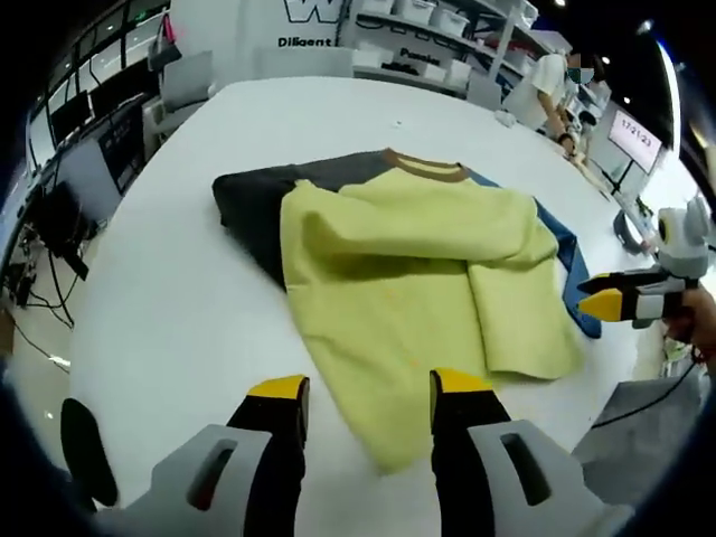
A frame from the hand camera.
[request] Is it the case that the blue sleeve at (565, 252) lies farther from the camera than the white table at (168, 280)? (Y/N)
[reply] Y
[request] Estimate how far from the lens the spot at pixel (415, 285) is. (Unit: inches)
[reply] 7.3 in
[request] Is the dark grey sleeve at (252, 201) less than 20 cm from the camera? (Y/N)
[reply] Y
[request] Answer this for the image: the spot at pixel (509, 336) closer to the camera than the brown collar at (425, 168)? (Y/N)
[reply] Y
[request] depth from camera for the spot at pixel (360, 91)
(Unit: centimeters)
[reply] 58.7 cm
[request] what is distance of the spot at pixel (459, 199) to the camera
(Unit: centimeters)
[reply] 27.2 cm
